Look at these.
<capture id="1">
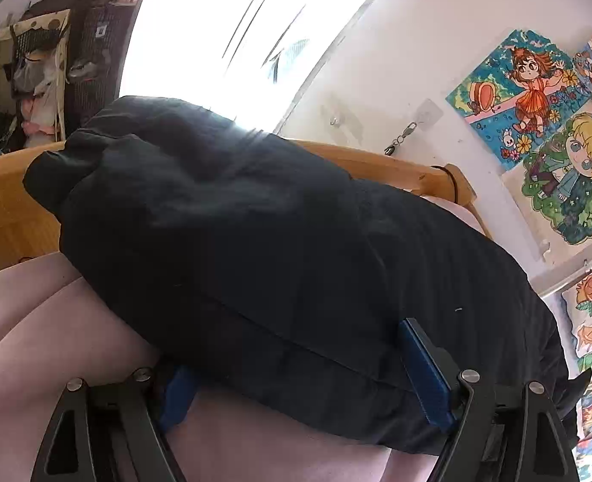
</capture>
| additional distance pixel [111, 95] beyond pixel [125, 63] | 4.6 inches |
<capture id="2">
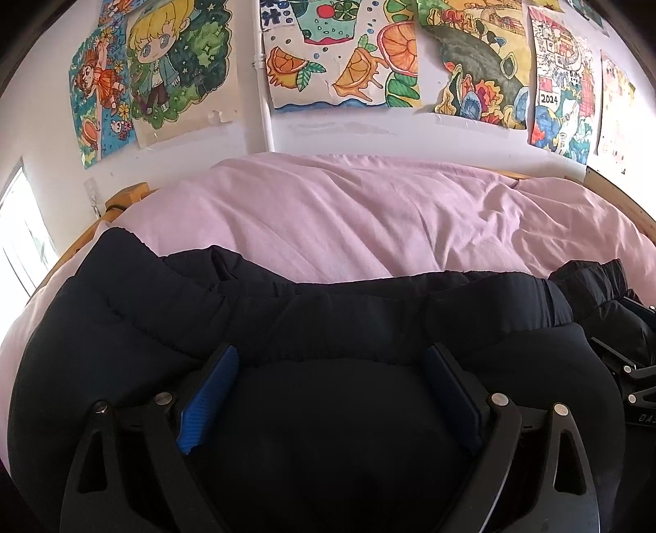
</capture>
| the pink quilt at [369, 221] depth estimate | 8.9 inches |
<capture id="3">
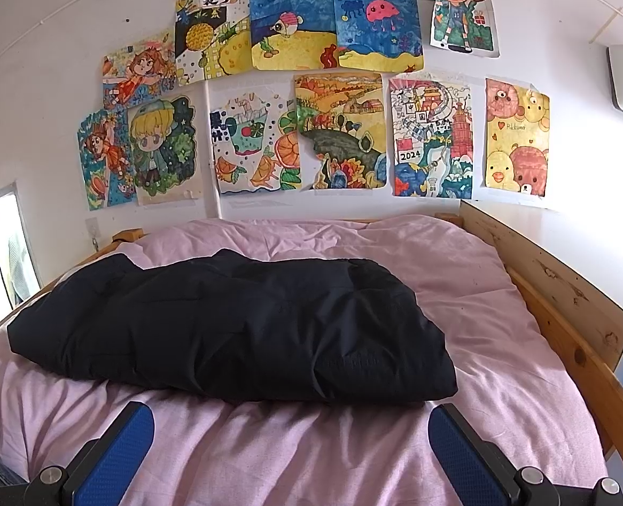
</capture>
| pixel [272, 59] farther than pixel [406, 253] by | 7.1 inches |
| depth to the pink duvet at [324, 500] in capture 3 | 7.3 inches |
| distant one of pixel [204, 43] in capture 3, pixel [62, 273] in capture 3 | pixel [62, 273] in capture 3 |
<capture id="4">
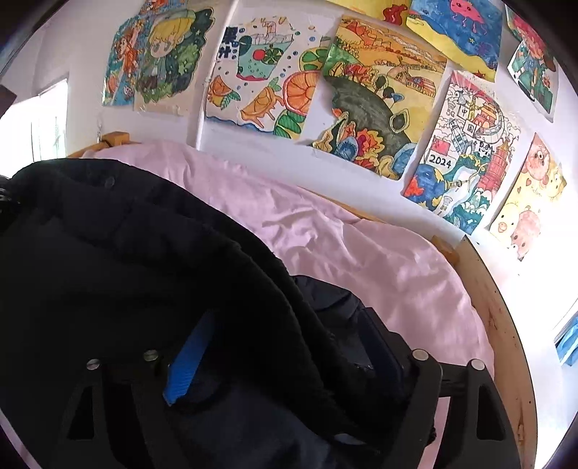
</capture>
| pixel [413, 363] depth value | 2.7 inches |
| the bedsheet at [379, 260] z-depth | 13.5 inches |
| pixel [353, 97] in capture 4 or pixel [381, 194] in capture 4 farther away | pixel [381, 194] in capture 4 |
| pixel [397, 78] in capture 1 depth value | 24.3 inches |
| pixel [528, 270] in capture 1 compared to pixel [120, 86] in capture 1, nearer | pixel [528, 270] in capture 1 |
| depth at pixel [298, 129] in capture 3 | 36.5 inches |
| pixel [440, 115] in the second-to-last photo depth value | 34.7 inches |
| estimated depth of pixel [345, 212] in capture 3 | 39.2 inches |
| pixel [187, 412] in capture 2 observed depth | 2.5 inches |
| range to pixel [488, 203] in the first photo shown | 19.3 inches |
